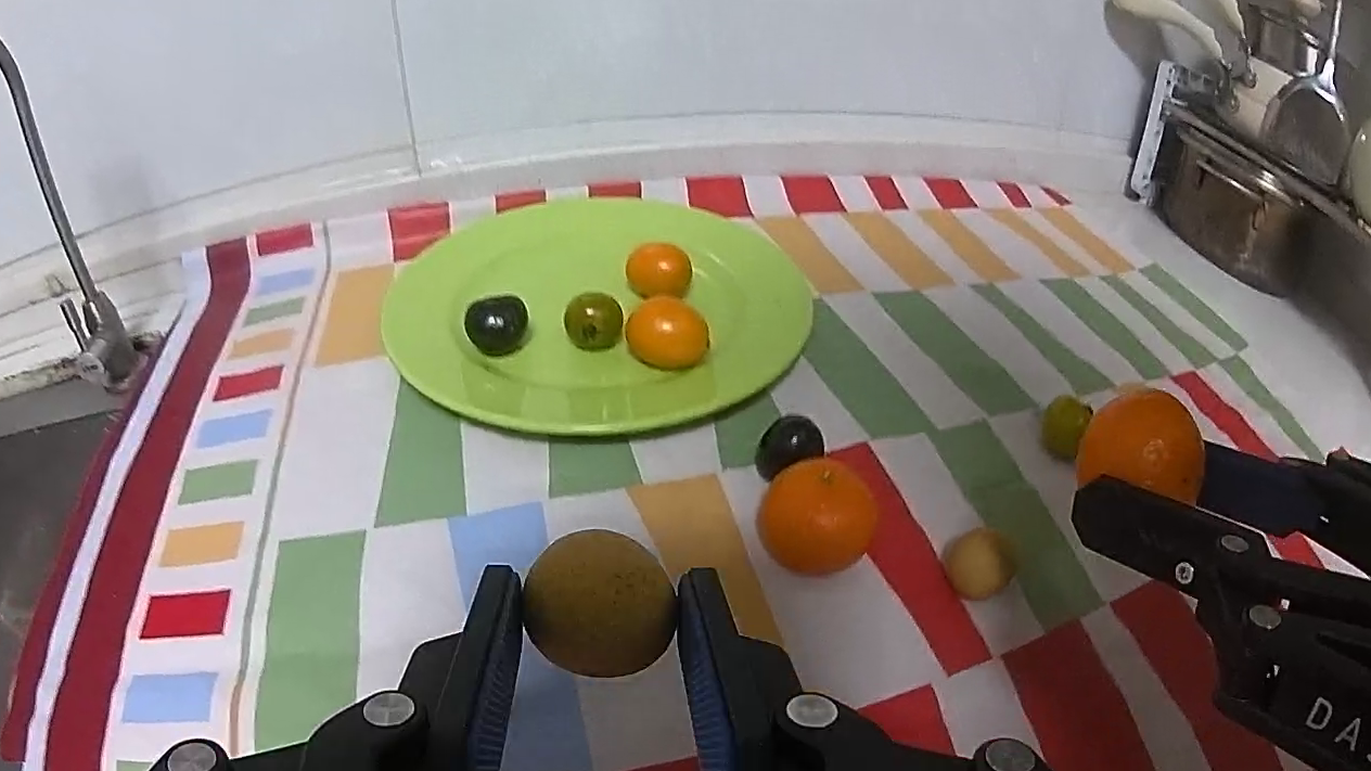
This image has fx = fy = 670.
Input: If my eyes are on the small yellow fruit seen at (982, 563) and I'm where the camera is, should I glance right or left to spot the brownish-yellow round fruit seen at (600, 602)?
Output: Left.
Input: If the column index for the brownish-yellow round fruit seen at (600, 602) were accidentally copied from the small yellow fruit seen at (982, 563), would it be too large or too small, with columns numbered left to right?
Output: Too large.
